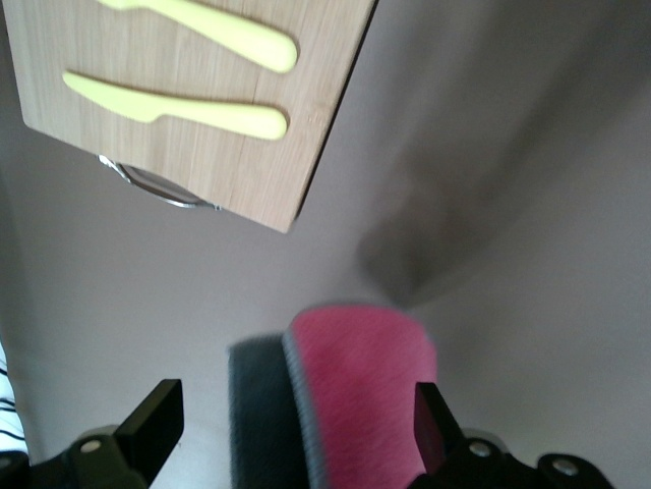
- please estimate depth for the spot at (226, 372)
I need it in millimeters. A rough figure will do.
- 489 millimetres.
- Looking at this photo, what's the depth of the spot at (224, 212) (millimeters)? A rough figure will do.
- 350 millimetres.
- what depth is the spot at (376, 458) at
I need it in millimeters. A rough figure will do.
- 167 millimetres.
